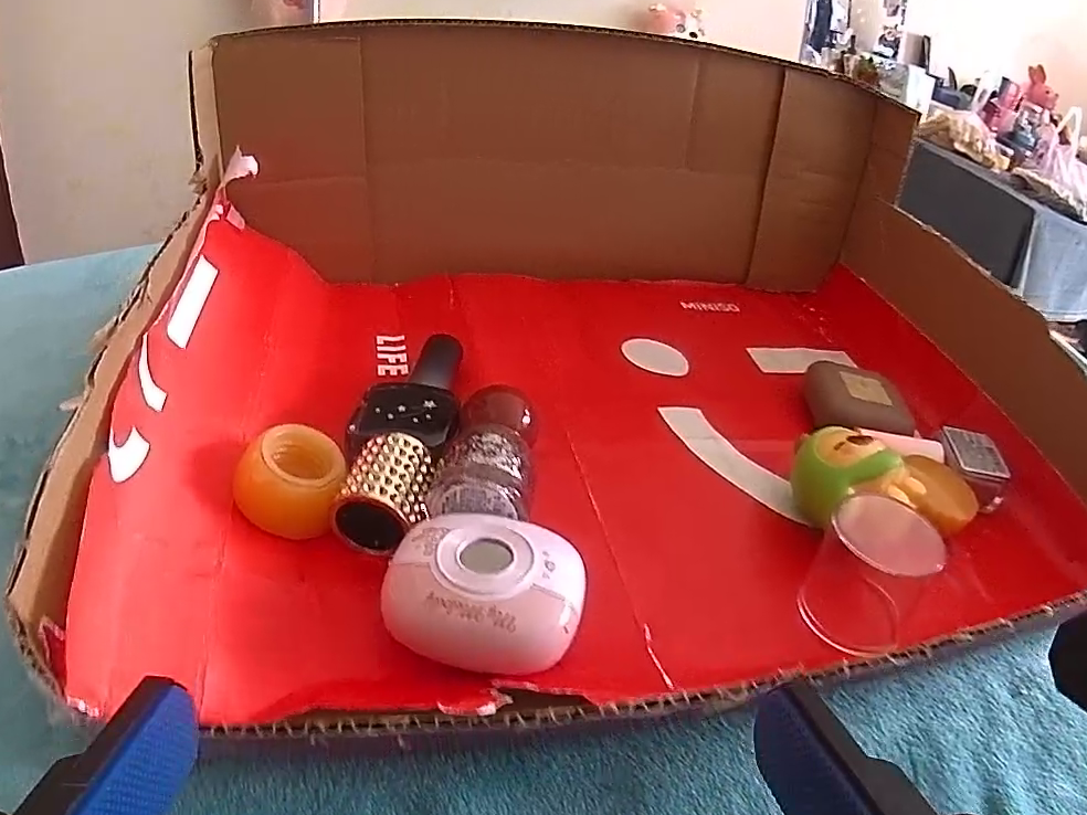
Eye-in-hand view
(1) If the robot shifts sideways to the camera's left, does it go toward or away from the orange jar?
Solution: toward
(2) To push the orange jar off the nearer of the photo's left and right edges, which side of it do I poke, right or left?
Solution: right
